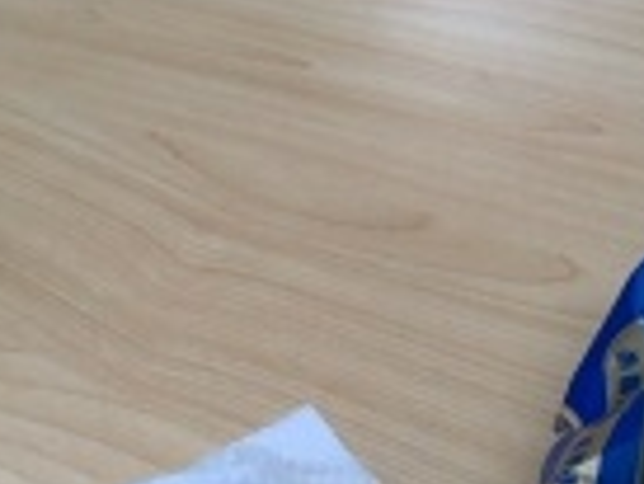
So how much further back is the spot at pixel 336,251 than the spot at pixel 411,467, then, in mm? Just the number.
57

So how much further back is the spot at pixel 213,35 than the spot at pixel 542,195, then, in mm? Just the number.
82

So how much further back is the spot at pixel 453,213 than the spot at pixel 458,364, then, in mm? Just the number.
44

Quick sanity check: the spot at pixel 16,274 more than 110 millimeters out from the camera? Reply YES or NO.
YES

